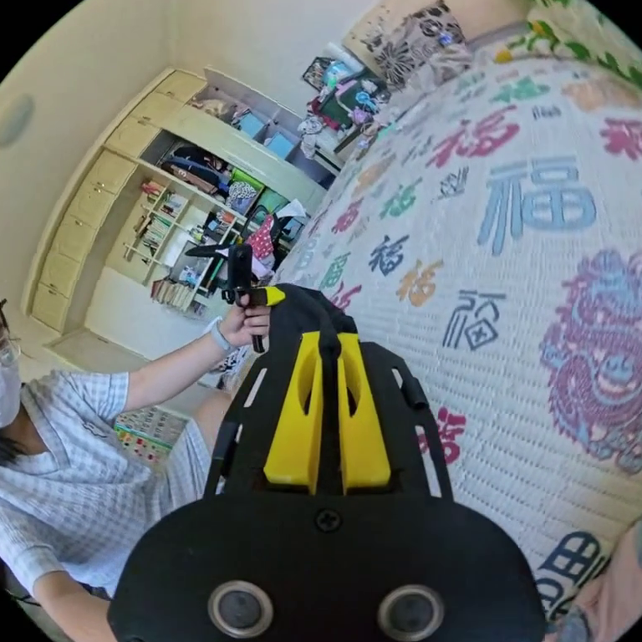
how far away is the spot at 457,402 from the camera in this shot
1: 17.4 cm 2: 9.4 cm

1

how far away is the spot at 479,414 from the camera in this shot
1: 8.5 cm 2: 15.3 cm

2

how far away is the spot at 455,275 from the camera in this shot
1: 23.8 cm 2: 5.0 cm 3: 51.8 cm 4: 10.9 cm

1

